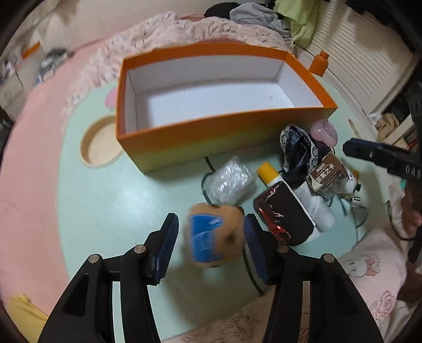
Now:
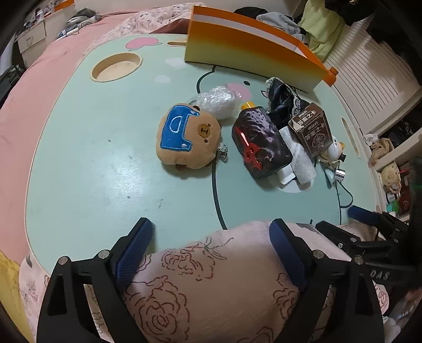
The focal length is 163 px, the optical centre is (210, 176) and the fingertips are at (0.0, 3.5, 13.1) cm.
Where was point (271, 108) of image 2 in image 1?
[289, 166]
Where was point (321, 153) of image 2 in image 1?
[337, 188]
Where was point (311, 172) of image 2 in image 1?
[331, 221]
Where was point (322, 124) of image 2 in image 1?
[340, 174]
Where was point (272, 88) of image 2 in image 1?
[289, 142]
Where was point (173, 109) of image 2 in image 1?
[194, 220]
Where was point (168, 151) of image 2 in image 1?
[204, 263]
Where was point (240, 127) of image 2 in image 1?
[263, 209]
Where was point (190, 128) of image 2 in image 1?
[219, 240]
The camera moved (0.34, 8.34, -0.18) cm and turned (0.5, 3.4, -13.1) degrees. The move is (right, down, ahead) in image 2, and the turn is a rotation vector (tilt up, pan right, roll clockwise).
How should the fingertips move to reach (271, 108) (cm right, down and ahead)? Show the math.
Same point in image 1: (289, 166)
Lens distortion: too large to triangulate
Depth ≈ 15.3 cm
Right of the camera ≈ 6.5 cm
Down from the camera ≈ -7.2 cm
Offset = (right, down, depth) - fingertips = (6.5, -7.2, 15.3) - (0.0, 3.5, 13.1) = (6.5, -10.7, 2.2) cm
Between the fingers? no
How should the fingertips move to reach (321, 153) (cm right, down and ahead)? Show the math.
Same point in image 1: (337, 188)
Lens distortion: too large to triangulate
Depth ≈ 17.5 cm
Right of the camera ≈ 14.7 cm
Down from the camera ≈ -3.0 cm
Offset = (right, down, depth) - fingertips = (14.7, -3.0, 17.5) - (0.0, 3.5, 13.1) = (14.7, -6.5, 4.4) cm
Between the fingers? no
